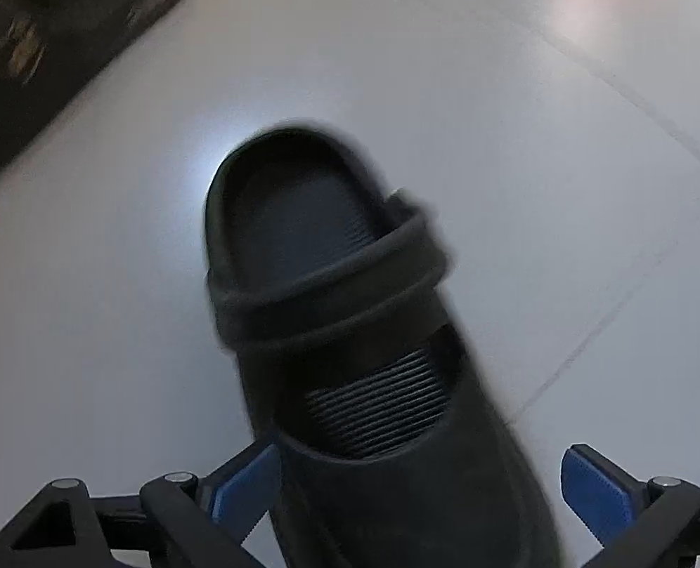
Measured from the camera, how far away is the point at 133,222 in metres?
0.317

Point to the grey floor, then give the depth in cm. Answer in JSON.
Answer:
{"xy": [571, 133], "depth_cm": 30.3}

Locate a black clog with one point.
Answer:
(360,357)

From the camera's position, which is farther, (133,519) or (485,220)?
(485,220)

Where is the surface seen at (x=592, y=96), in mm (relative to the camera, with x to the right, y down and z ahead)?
(160, -132, 313)

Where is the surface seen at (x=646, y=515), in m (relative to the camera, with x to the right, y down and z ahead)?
(0.047, 0.037, 0.068)

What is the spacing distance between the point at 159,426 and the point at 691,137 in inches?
15.19

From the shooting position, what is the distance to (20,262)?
32.1 cm

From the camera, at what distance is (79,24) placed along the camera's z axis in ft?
1.147

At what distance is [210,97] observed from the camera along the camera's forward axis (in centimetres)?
34.6

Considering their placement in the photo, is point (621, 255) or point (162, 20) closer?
point (621, 255)

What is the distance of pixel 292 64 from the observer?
0.347 meters

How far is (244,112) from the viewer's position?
1.102ft

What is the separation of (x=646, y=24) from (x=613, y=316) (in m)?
0.261

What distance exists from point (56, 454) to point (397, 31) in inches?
14.25

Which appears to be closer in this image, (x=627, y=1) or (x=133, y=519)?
(x=133, y=519)

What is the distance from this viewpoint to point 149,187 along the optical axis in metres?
0.325

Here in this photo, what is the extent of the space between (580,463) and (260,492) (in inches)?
2.92

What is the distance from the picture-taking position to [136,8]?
13.93 inches
